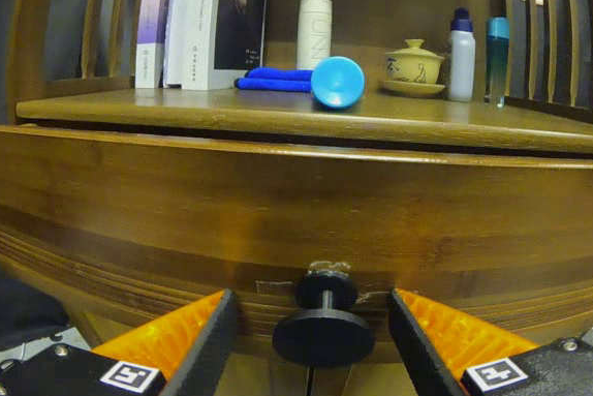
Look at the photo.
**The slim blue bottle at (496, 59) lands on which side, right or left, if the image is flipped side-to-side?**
Left

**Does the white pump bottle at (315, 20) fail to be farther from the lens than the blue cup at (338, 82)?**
No

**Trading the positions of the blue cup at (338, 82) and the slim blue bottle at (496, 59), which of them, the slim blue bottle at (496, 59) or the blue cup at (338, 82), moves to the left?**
The slim blue bottle

